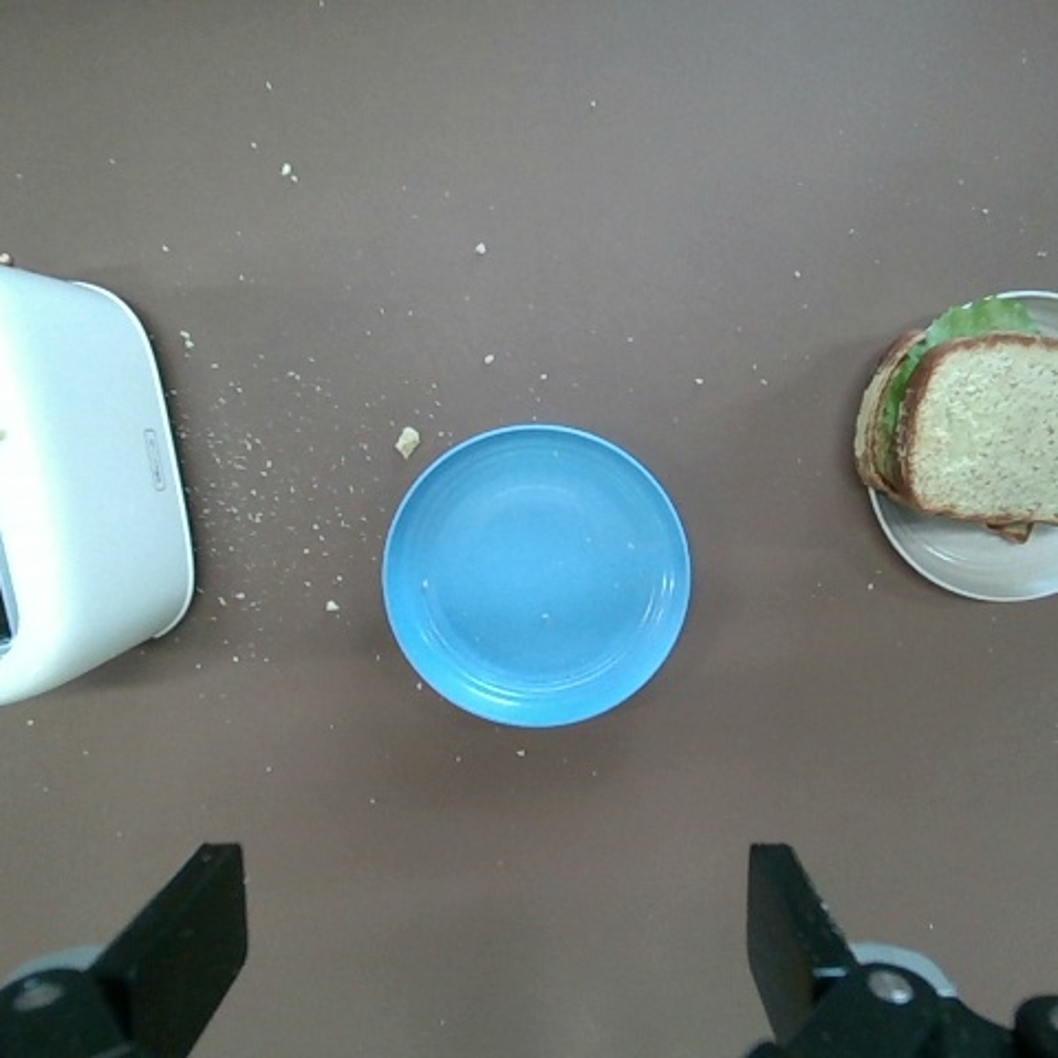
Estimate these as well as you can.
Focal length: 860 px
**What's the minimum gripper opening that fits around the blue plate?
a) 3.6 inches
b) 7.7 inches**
b

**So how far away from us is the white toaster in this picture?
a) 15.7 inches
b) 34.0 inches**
a

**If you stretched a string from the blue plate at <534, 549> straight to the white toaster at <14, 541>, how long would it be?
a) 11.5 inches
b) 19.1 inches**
a

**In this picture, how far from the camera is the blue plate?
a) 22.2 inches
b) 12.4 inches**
a

